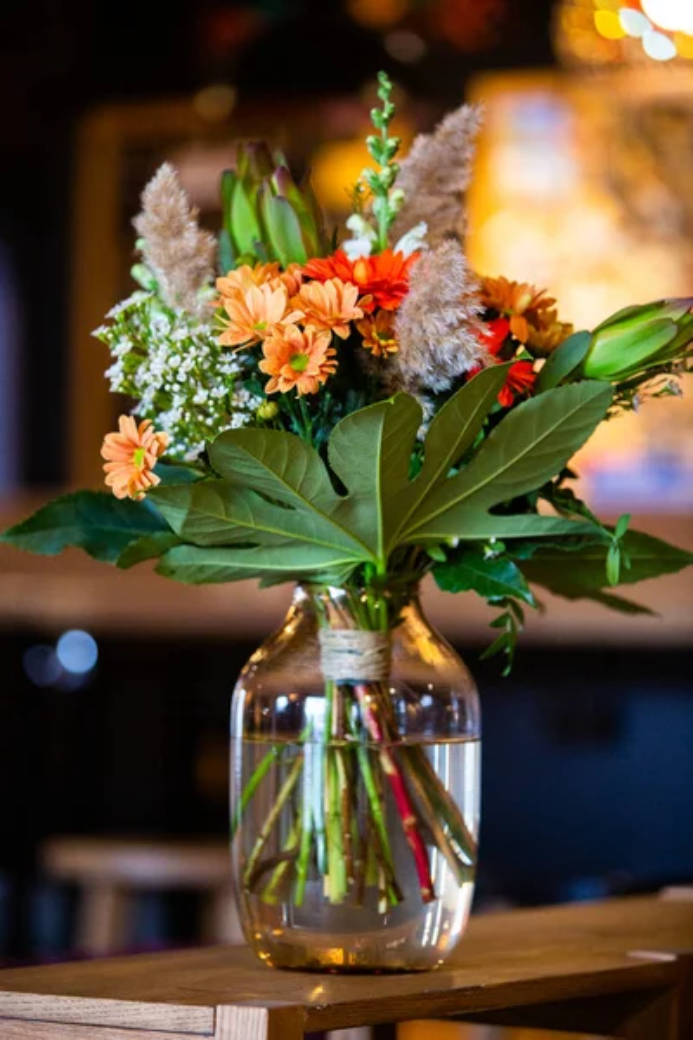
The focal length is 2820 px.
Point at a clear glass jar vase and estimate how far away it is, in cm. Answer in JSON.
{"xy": [356, 787], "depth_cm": 185.4}
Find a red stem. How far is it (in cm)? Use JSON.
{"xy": [399, 794], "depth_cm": 186.1}
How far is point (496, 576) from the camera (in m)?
1.848
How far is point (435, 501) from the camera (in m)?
1.822
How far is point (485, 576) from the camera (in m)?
1.855
